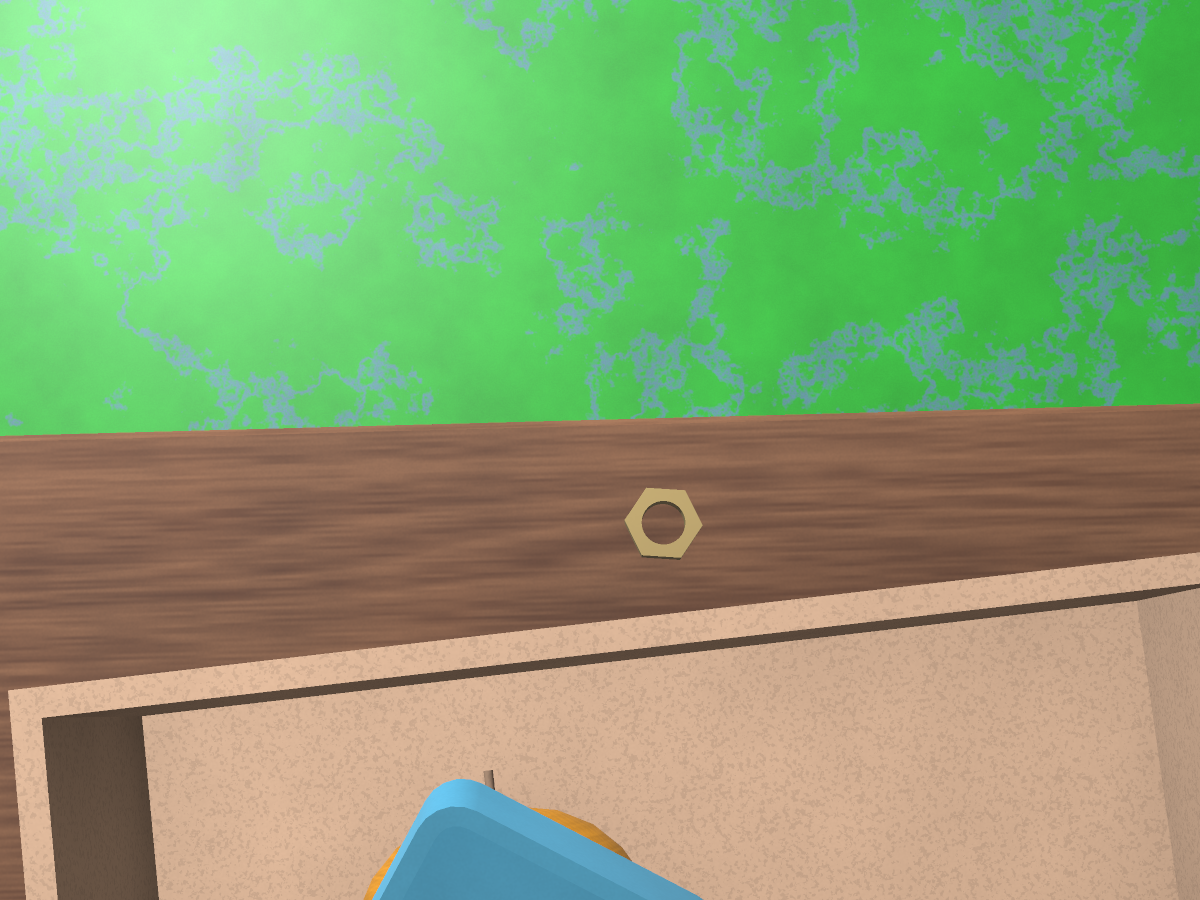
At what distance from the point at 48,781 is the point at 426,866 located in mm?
93

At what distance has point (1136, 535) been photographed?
2.197 feet

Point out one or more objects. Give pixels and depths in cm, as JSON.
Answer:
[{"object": "nut", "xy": [670, 499], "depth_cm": 66.1}]

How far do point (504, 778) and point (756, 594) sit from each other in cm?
8.9

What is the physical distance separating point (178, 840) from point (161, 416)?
0.745 meters

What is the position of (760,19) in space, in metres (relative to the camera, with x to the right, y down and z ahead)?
(0.097, -0.259, 1.403)

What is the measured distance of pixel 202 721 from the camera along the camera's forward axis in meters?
0.662

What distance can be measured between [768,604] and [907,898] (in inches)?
5.82

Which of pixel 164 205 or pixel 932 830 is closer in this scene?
pixel 932 830

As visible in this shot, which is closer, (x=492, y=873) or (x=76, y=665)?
(x=492, y=873)

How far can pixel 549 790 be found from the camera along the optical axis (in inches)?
25.97

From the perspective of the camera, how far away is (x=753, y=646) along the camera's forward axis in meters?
0.664

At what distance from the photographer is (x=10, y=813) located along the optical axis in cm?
66.3

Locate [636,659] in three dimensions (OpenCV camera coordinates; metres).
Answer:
(0.010, 0.060, 0.664)

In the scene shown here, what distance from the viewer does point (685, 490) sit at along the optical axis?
672 millimetres

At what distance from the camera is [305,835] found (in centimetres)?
65.9

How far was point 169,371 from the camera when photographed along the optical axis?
4.533 ft
